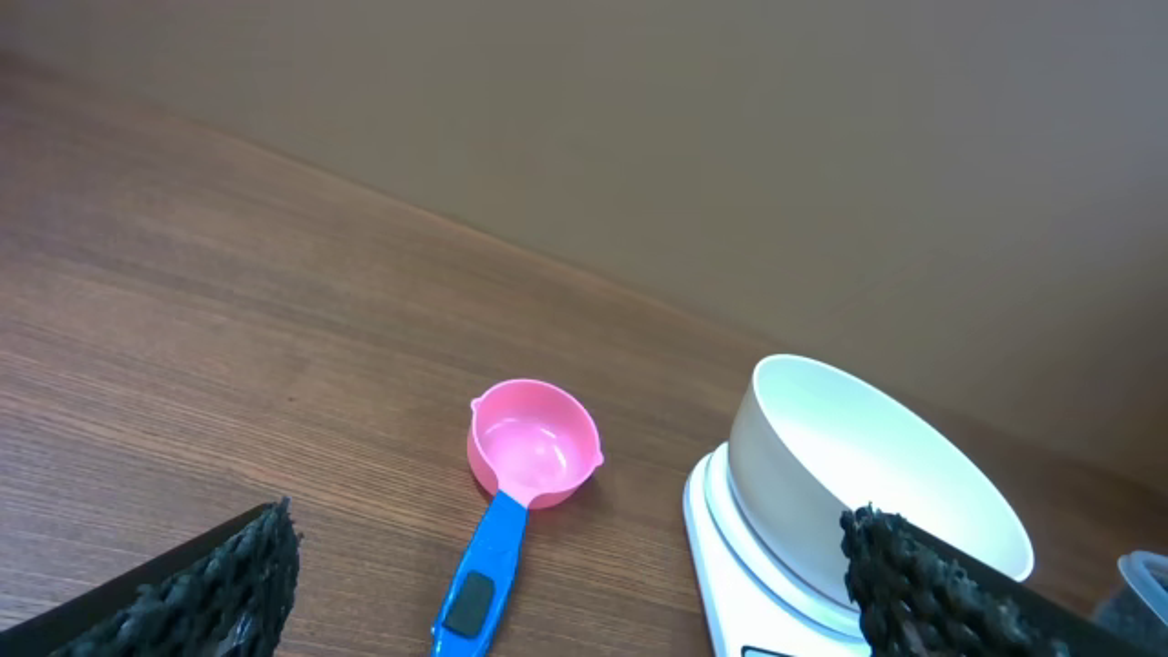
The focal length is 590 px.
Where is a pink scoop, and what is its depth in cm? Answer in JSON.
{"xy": [533, 438], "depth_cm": 36.6}
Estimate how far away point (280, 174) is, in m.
0.532
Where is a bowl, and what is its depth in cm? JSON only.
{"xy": [836, 453], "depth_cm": 40.6}
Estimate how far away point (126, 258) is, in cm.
36.0
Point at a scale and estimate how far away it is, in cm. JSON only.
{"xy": [772, 617], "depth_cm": 30.5}
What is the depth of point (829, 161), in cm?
58.2
